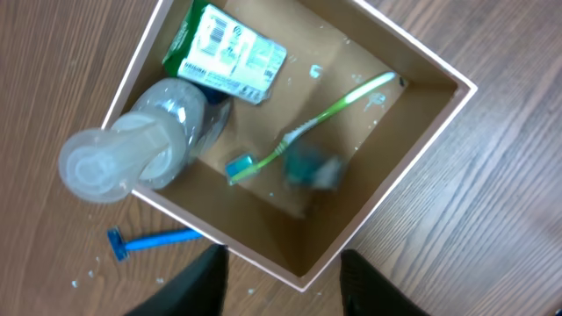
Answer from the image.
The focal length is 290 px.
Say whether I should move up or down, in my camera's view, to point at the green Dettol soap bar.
Up
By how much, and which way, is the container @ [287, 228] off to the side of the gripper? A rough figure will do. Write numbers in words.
Right by six millimetres
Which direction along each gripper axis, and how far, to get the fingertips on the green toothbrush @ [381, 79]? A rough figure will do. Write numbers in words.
Right by ninety-two millimetres, up by twenty-two millimetres, forward by one hundred ninety-nine millimetres
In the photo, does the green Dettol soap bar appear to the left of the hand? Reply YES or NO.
YES
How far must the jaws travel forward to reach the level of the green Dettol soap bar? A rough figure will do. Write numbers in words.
One hundred forty-nine millimetres
